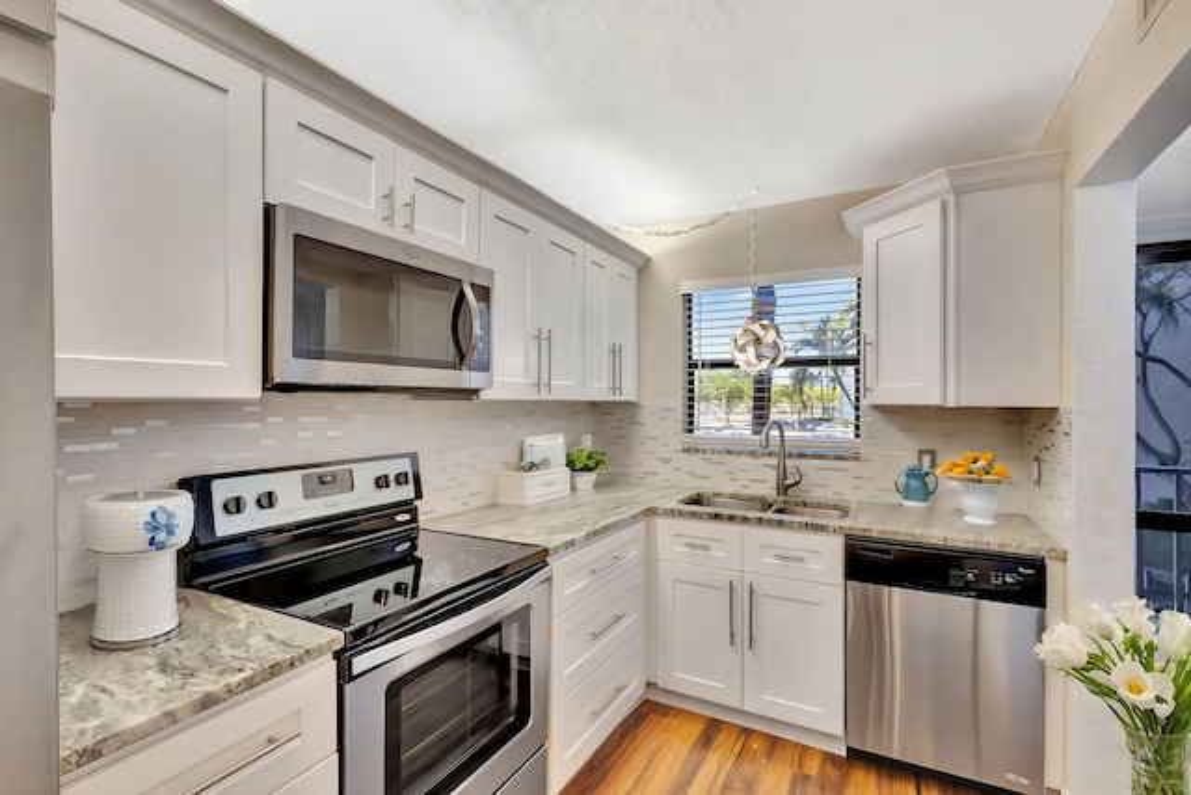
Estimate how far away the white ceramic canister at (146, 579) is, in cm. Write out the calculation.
Edge pixels: (140, 490), (139, 646)
Actual size ≈ 29.4 cm
Size in pixels = √((140 - 139)² + (646 - 490)²) = 156 px
Focal length ≈ 580 px
Distance from the camera = focal length × actual size / size in pixels = 580 × 29.4 / 156 = 109.3 cm
